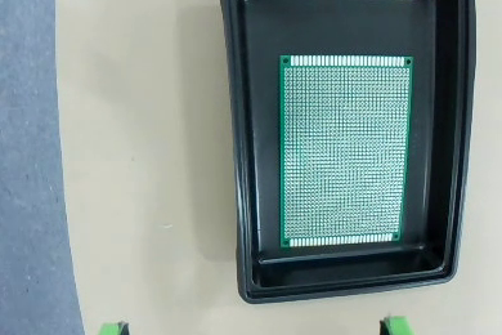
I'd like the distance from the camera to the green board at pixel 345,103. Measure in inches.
10.4 in

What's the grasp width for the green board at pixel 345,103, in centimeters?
7.8 cm

